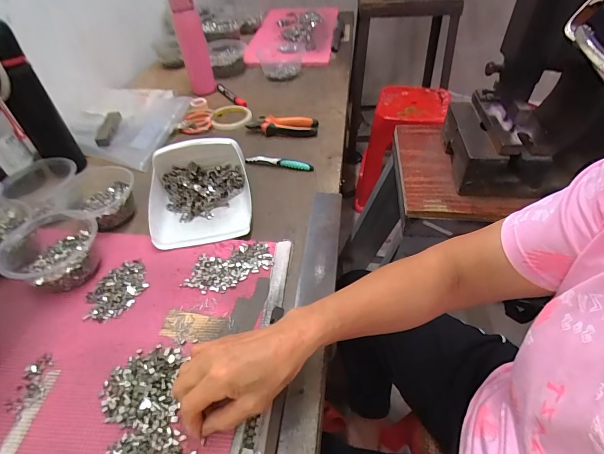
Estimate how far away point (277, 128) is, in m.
0.727
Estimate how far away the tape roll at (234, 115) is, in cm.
80.1
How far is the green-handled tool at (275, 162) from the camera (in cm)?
65.2
